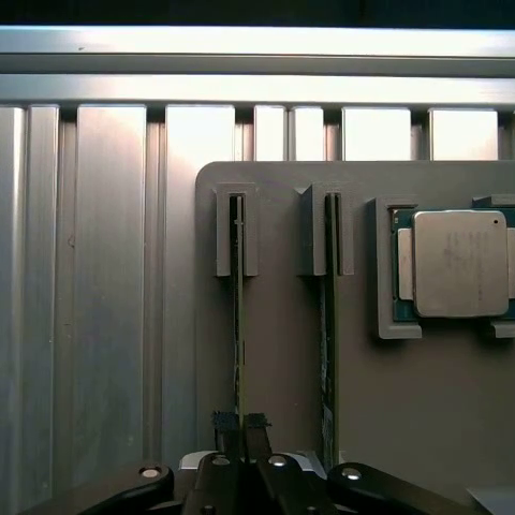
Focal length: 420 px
The distance between the lens and the grey holder is 17.7 cm.
The true width of the square silver processor chip is 3.8 cm.
Measured from the camera, the square silver processor chip is 16.5 cm away.
